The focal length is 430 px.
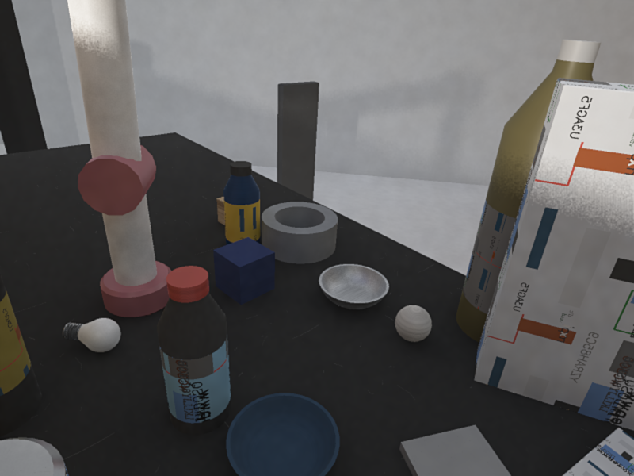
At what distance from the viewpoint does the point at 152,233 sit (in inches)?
26.54

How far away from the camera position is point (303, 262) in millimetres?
617

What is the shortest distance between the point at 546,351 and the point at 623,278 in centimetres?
9.4

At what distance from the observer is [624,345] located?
0.360m

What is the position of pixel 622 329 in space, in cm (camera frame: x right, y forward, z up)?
(25.4, 35.5, -7.6)

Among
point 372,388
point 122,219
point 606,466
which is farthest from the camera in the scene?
point 122,219

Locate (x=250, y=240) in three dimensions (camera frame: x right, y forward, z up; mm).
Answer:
(-87, 557, -4)

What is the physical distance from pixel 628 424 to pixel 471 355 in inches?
5.71

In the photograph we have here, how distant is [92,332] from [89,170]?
158 millimetres

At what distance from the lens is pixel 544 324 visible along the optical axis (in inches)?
14.94

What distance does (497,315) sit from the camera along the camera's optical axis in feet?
1.291

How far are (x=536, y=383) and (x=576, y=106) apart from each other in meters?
0.254

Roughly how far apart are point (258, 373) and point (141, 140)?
89.6cm

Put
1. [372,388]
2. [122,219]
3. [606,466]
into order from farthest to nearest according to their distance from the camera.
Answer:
[122,219] > [372,388] > [606,466]

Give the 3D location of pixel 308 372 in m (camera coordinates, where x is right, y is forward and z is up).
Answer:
(-0.008, 0.431, -0.135)

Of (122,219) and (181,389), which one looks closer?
(181,389)

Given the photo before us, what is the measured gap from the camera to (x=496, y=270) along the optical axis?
44.4 cm

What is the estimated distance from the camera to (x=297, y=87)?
1.896 meters

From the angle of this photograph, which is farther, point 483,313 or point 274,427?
point 483,313

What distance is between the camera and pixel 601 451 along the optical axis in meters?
0.345

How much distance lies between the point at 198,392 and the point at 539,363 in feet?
1.003

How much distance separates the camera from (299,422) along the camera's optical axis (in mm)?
369
